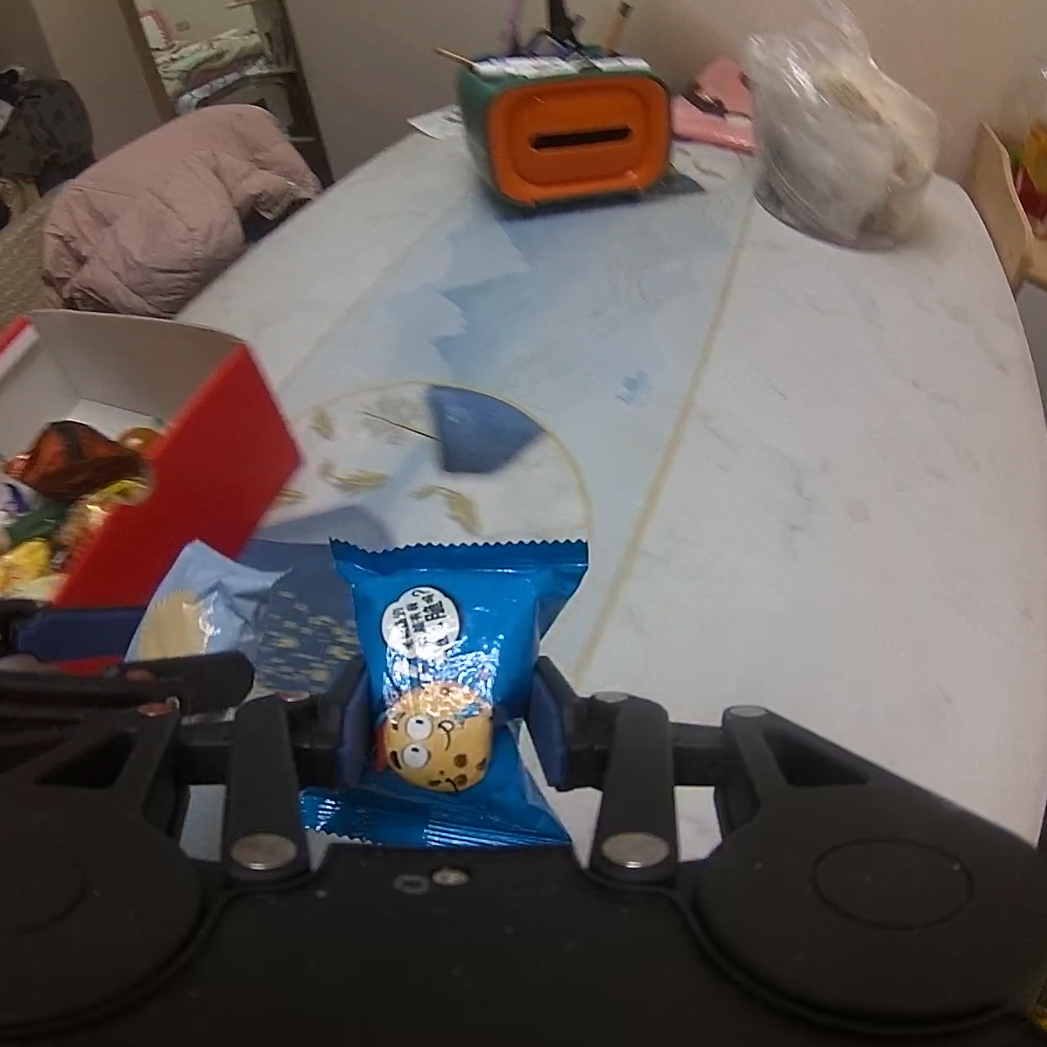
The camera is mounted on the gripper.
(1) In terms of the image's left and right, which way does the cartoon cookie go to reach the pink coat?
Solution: left
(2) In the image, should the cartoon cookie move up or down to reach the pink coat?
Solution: up
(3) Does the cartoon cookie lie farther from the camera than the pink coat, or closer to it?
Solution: closer
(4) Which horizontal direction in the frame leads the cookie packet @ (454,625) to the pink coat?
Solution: left
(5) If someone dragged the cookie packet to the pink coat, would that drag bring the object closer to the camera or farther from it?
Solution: farther
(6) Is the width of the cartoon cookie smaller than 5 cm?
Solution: Yes.
